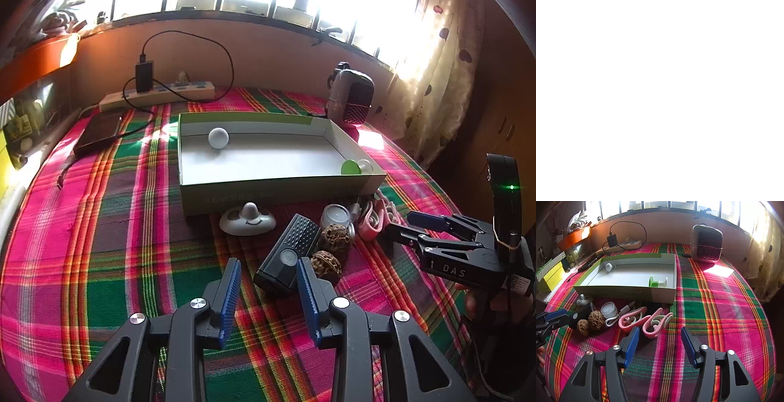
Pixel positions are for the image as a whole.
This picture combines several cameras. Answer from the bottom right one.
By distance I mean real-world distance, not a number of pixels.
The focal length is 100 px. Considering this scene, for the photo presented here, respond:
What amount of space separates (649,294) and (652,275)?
0.087 m

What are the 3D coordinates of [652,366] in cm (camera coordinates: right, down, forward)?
(-0.8, 7.8, 10.2)

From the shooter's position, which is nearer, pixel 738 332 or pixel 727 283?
pixel 738 332

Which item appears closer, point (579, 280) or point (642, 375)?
point (642, 375)

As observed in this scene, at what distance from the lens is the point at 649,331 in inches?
5.02

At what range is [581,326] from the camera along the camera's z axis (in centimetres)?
11.2

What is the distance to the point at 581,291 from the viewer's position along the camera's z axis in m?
0.169

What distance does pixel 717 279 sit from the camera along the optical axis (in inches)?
8.58

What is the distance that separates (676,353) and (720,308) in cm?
12.0

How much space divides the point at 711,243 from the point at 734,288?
6.08 inches

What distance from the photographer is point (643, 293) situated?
0.154 m

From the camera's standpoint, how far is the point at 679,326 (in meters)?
0.138

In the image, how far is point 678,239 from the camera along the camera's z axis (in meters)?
0.427

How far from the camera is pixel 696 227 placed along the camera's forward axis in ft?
0.651

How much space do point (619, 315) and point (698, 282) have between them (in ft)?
0.595

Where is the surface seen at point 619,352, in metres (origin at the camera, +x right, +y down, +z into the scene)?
(-0.035, 0.041, 0.070)

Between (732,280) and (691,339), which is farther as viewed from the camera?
(732,280)
